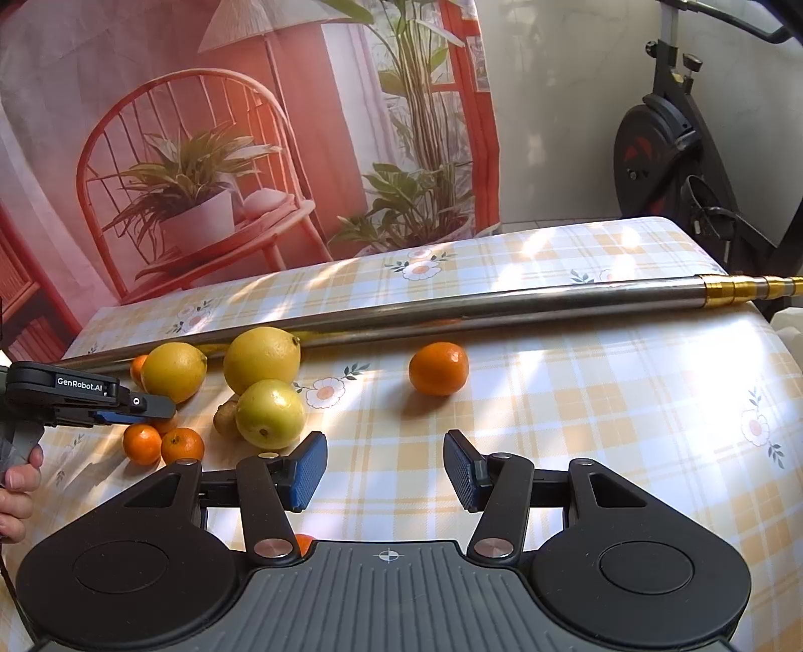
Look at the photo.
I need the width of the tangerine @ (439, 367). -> Around 3.9 centimeters, I'd say.
